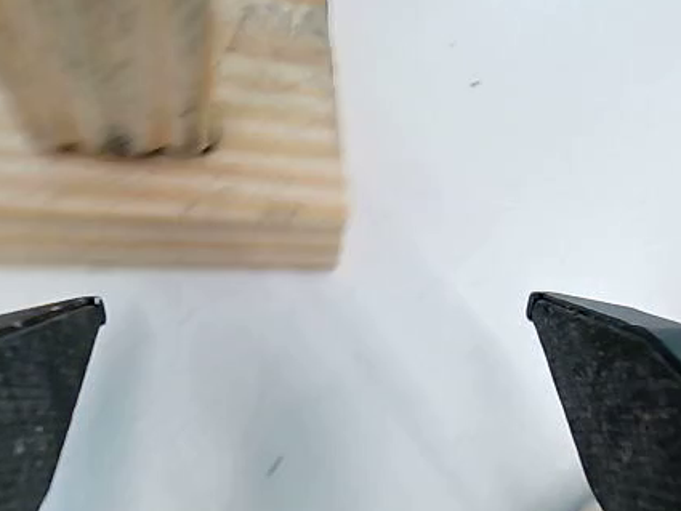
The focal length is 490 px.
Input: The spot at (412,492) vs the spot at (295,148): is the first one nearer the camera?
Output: Yes.
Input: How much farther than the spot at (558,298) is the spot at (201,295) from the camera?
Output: 2.9 centimetres.
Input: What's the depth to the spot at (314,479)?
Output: 10.4 centimetres.
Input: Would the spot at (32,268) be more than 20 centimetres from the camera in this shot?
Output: No.
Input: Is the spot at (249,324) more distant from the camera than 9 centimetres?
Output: Yes.
